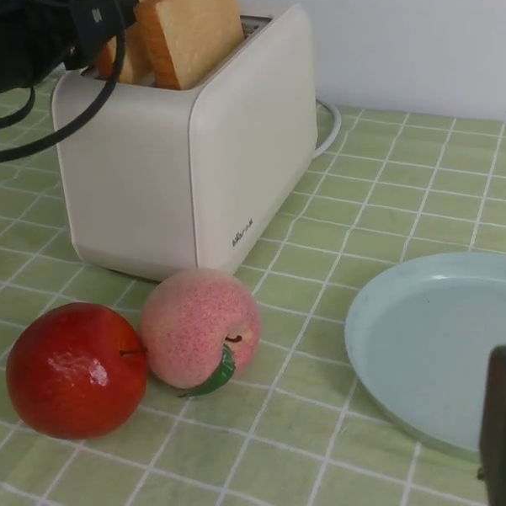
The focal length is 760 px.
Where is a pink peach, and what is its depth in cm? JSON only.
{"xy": [199, 315], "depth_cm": 46.2}
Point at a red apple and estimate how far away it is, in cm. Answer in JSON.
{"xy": [76, 361], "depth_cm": 43.7}
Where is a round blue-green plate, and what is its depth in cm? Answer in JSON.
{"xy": [446, 306], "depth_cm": 55.0}
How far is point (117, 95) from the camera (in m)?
0.497
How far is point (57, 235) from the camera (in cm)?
66.7
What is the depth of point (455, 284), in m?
0.569
